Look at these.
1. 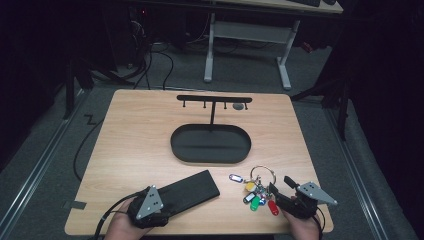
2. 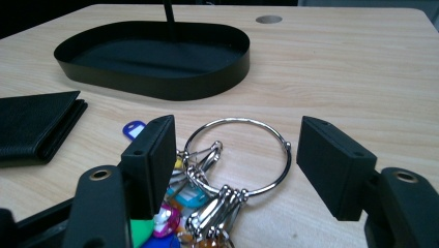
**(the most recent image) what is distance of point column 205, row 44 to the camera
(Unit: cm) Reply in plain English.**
It's roughly 35 cm from the lens.

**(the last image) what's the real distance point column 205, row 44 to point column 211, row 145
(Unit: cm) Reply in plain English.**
Best guess: 22 cm.

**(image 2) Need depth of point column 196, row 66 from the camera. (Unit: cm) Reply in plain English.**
30 cm from the camera.

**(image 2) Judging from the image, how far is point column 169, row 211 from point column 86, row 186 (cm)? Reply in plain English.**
It comes to 9 cm.

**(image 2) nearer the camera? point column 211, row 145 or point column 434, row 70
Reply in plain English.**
That would be point column 211, row 145.

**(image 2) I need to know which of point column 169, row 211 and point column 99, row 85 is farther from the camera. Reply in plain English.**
That would be point column 99, row 85.

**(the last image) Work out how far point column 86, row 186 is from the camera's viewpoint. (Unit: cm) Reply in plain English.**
Somewhere near 6 cm.

